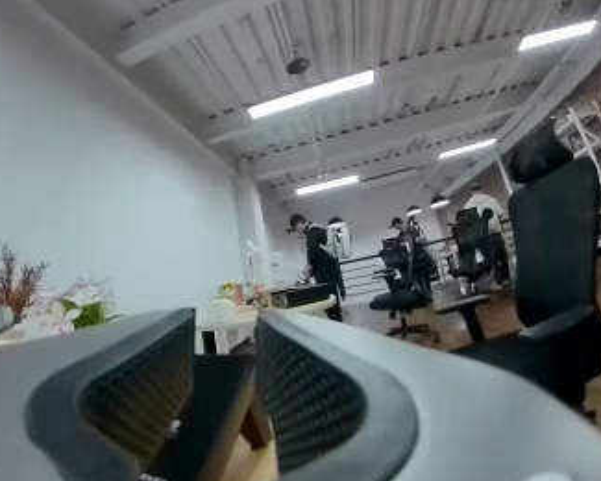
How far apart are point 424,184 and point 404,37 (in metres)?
3.12

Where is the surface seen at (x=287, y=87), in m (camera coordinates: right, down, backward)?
(-0.089, -1.791, -3.011)

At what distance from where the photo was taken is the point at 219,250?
3.36 metres

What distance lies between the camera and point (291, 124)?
3.86 m

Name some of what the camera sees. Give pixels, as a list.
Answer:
- phone [183, 463]

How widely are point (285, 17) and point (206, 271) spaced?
2660 mm

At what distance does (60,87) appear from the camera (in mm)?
1137

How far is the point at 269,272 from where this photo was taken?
4423 millimetres

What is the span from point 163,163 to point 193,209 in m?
0.64

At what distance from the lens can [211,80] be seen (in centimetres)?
253.1

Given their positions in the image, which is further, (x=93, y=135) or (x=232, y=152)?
(x=232, y=152)

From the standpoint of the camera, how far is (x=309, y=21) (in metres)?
2.06

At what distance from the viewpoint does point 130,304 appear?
1.74 metres

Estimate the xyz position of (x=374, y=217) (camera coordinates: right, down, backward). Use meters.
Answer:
(1.363, -0.397, -5.257)

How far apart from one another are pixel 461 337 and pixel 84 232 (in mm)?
3068

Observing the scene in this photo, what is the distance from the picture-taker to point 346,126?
4.30 meters

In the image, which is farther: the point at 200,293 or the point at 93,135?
the point at 200,293

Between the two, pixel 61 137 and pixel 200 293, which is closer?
pixel 61 137
